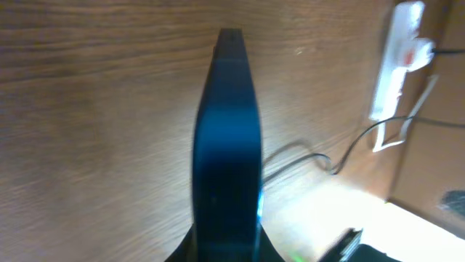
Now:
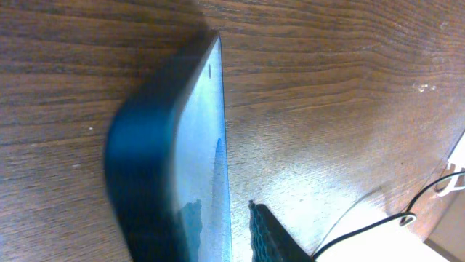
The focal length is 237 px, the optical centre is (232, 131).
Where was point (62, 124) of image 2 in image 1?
out of view
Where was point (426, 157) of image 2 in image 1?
[341, 115]
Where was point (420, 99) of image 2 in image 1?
[302, 60]
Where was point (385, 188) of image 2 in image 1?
[302, 146]
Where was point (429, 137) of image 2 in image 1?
[333, 95]
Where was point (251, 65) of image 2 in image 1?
[88, 39]
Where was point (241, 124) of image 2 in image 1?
[99, 88]
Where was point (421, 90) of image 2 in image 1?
[299, 52]
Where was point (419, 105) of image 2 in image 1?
[304, 66]
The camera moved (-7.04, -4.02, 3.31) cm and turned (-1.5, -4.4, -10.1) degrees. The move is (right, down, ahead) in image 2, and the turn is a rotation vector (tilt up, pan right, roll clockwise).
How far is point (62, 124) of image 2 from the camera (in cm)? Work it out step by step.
Same point in image 1: out of view, so can't triangulate
Depth by eye ≈ 7.7 cm
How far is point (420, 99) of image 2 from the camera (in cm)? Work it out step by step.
Same point in image 1: (302, 60)
Lens distortion: small
Corrected for the turn = (302, 60) rotated by (1.5, 4.4, 10.1) degrees = (335, 67)
Shift in x = 335 − 420 = -85 px
Pixels from centre = 335 − 232 = 103 px
Depth = (focal length × move right − pixels from centre × move ahead) ÷ shift = (237 × (-7.04) − 103 × 3.31) ÷ (-85) = (-1668.48 − 340.93) ÷ (-85) = -2009.41 ÷ (-85) = 23.6 cm
